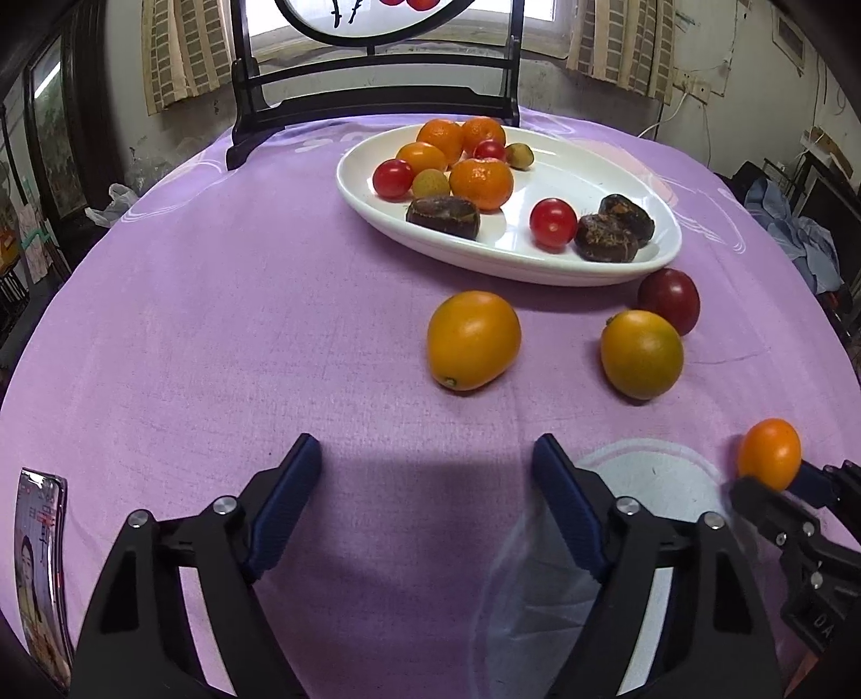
Does the orange fruit @ (473, 333) measure less than 2 centimeters from side to side?
No
How long would a straight line from the orange fruit @ (473, 333) to the purple cloth @ (240, 314) be, in centimeters?
Approximately 12.3 centimeters
In three-dimensional space, how far apart are the dark red fruit @ (551, 219) and the white plate @ (566, 171), in centimeters?
Approximately 15.7 centimeters
